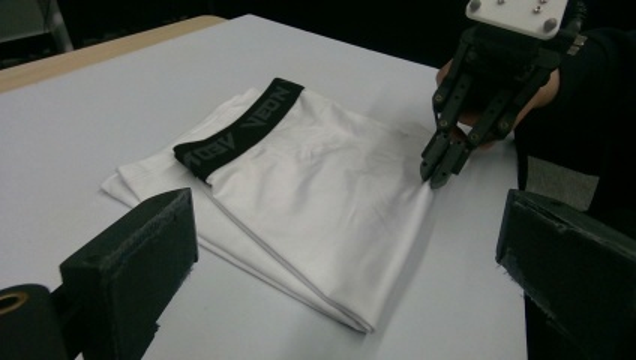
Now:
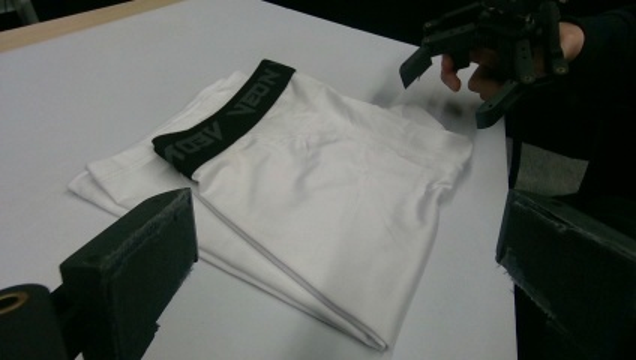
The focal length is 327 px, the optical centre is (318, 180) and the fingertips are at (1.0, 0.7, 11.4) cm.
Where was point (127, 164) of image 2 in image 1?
[151, 168]
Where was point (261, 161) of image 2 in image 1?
[269, 168]
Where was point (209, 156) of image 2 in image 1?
[222, 163]
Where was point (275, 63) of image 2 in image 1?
[285, 81]
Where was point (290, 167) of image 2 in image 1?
[294, 174]
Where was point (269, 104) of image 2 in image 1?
[278, 118]
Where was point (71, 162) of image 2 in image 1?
[104, 165]
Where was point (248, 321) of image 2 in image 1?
[251, 309]
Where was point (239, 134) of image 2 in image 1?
[250, 144]
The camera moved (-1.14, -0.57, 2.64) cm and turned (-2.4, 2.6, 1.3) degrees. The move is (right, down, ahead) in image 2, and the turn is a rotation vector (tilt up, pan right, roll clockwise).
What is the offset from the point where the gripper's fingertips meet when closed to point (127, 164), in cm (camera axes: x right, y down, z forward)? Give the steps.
Match in image 1: (151, 168)
Lens distortion: small
With the camera's turn undone = (151, 168) rotated by (2.4, -2.6, -1.3) degrees = (131, 158)
Parallax in y = 158 − 164 = -6 px, too small to triangulate
Depth ≈ 23.6 cm
Right of the camera = (x − centre x) × depth ÷ focal length = (127 − 318) × 23.6 ÷ 327 = -13.8 cm
Down from the camera = (y − centre y) × depth ÷ focal length = (164 − 180) × 23.6 ÷ 327 = -1.2 cm
Offset = (right, down, depth) − fingertips = (-13.8, -1.2, 23.6) − (1.0, 0.7, 11.4) = (-14.8, -1.9, 12.2) cm
Between the fingers? no
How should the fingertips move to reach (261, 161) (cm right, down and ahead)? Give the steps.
Match in image 1: (269, 168)
Lens distortion: small
With the camera's turn undone = (269, 168) rotated by (2.4, -2.6, -1.3) degrees = (253, 155)
Parallax in x = 253 − 261 = -8 px, too small to triangulate
Depth ≈ 25.7 cm
Right of the camera = (x − centre x) × depth ÷ focal length = (261 − 318) × 25.7 ÷ 327 = -4.5 cm
Down from the camera = (y − centre y) × depth ÷ focal length = (161 − 180) × 25.7 ÷ 327 = -1.5 cm
Offset = (right, down, depth) − fingertips = (-4.5, -1.5, 25.7) − (1.0, 0.7, 11.4) = (-5.5, -2.2, 14.3) cm
Between the fingers? no
